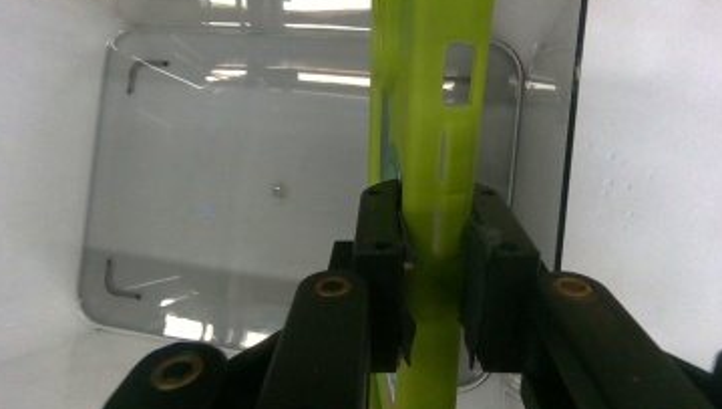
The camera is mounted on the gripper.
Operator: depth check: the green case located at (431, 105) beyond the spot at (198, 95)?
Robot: no
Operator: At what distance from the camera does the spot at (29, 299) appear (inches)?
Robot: 10.1
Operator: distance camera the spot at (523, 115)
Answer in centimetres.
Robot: 19.6
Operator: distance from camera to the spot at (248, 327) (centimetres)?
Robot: 22.6
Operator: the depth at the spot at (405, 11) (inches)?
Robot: 3.1
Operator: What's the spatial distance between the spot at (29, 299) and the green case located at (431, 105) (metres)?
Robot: 0.277
